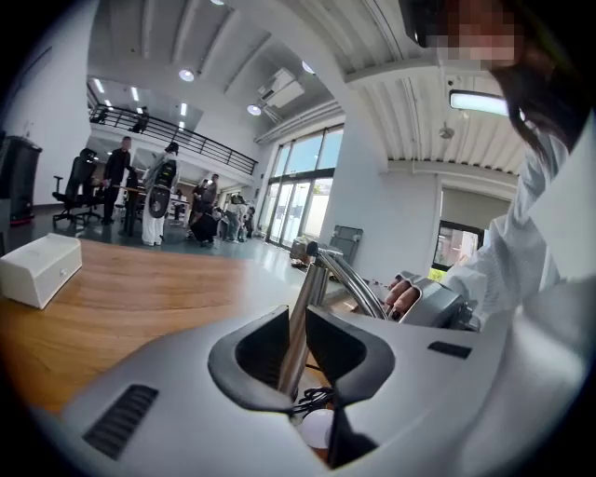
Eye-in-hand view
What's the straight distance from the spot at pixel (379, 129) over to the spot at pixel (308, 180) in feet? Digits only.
9.1
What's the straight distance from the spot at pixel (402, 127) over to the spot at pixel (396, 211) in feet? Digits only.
4.7
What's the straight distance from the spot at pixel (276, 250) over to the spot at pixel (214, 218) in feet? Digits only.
6.6
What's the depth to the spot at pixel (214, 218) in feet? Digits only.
8.4
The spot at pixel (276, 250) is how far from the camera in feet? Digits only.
13.5
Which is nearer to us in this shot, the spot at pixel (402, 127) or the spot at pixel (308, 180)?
spot at pixel (402, 127)
